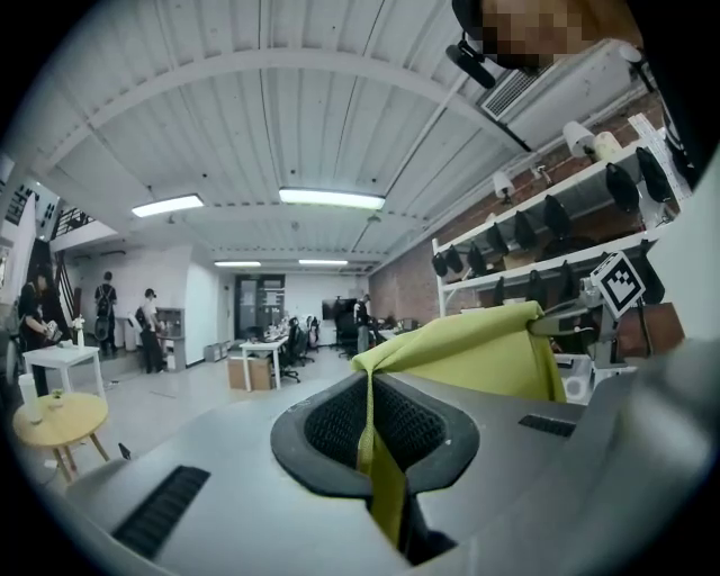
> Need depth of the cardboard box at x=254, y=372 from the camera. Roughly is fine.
Approximately 2.2 metres.
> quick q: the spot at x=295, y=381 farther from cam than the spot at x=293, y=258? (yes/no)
No.
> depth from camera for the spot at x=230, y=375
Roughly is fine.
Approximately 2.1 metres.
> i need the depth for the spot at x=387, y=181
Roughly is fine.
Approximately 2.0 metres.
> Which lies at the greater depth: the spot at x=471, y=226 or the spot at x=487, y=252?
The spot at x=471, y=226.
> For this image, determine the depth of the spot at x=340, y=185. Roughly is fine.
Approximately 2.1 metres.
